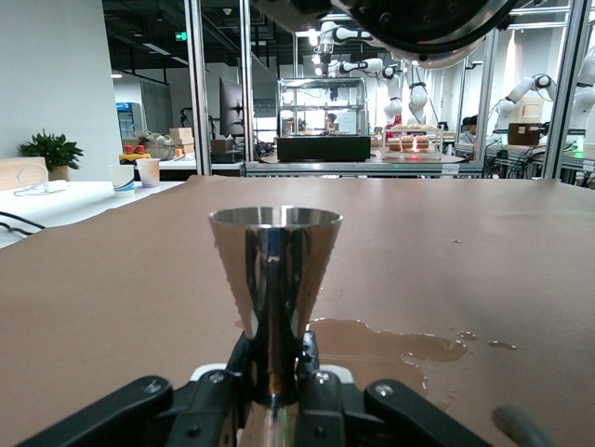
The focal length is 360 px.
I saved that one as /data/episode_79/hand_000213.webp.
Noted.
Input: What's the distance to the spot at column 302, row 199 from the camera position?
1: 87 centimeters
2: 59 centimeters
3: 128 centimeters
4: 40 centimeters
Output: 1: 87 centimeters
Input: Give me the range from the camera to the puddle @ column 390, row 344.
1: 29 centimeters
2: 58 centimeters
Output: 1: 29 centimeters
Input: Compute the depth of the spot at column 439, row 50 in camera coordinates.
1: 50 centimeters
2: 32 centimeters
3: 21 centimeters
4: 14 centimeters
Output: 3: 21 centimeters
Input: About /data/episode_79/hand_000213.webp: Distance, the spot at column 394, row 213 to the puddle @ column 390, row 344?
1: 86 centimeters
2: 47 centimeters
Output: 2: 47 centimeters
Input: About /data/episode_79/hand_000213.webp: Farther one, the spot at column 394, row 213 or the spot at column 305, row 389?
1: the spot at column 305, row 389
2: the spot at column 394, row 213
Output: 2: the spot at column 394, row 213
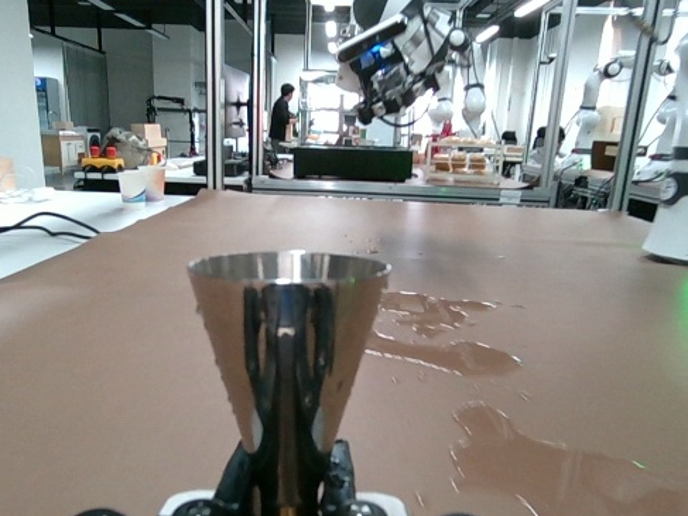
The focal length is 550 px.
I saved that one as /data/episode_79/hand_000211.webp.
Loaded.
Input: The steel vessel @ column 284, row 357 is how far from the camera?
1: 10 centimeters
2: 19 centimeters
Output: 1: 10 centimeters
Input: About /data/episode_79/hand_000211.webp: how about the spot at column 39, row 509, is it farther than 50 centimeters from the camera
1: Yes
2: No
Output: 2: No
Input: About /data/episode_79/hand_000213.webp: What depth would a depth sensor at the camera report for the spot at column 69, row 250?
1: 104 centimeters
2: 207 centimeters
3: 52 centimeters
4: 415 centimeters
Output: 3: 52 centimeters
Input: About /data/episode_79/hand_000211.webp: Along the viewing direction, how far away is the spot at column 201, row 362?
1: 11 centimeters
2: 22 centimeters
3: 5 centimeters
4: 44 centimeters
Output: 4: 44 centimeters
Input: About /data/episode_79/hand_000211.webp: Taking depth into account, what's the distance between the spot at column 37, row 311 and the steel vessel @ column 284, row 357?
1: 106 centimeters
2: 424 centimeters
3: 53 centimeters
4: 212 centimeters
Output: 3: 53 centimeters
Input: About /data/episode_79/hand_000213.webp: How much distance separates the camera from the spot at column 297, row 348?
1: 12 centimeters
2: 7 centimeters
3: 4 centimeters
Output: 1: 12 centimeters
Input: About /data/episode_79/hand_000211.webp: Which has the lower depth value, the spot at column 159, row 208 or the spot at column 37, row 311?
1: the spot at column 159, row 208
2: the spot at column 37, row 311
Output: 2: the spot at column 37, row 311
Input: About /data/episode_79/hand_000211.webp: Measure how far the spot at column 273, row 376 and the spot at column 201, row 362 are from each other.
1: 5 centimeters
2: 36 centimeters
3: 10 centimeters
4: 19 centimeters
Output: 2: 36 centimeters
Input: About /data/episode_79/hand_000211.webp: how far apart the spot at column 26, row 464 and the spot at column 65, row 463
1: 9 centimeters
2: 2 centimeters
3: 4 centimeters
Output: 2: 2 centimeters
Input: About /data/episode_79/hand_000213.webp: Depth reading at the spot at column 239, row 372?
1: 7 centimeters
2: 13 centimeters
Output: 2: 13 centimeters
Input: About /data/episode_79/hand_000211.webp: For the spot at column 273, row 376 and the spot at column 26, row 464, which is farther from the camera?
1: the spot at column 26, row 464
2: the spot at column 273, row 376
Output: 1: the spot at column 26, row 464
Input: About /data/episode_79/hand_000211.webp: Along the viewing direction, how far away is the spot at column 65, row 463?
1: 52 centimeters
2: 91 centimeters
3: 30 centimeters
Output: 3: 30 centimeters
